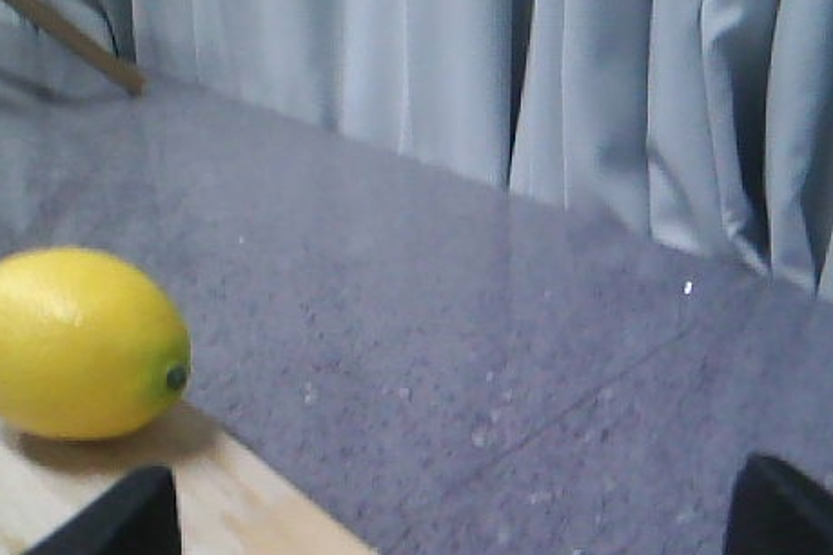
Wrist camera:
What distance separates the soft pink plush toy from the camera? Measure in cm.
no soft pink plush toy in view

In this wrist-cam shot, is the lemon at x=68, y=341 right of the fingers?
no

